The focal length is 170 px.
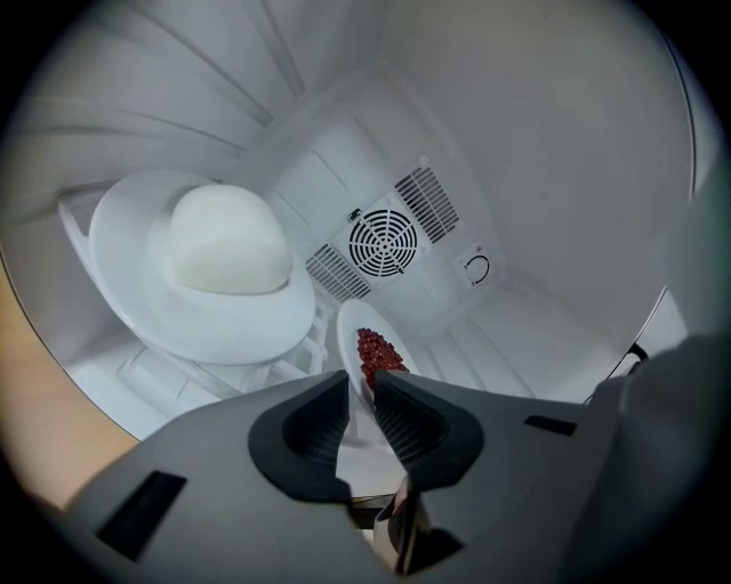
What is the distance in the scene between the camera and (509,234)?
6.59 inches

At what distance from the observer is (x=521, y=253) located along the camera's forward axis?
16.4 centimetres

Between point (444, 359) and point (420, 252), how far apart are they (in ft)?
0.513

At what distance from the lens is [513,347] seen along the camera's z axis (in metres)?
0.167

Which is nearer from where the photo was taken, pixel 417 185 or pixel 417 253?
pixel 417 185

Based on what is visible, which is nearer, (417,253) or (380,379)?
(380,379)

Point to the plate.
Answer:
(352, 326)

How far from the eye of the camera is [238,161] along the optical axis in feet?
0.415

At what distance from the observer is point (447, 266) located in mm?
219

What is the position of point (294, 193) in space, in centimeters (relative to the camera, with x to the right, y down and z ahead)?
(-7.4, -10.2, 16.6)

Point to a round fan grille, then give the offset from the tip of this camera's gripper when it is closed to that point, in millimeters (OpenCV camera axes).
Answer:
(384, 242), offset (16, -104, 77)

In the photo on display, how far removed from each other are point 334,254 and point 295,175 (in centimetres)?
9.9

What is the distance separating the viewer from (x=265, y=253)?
0.290 feet

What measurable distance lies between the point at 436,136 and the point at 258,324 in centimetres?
24.1

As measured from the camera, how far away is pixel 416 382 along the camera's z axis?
8.1 cm

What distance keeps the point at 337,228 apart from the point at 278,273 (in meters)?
0.107

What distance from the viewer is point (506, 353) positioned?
0.555ft

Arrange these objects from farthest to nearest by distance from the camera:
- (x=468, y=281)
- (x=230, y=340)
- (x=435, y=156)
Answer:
(x=468, y=281)
(x=435, y=156)
(x=230, y=340)

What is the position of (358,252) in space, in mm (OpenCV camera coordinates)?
(-5, -40, 194)
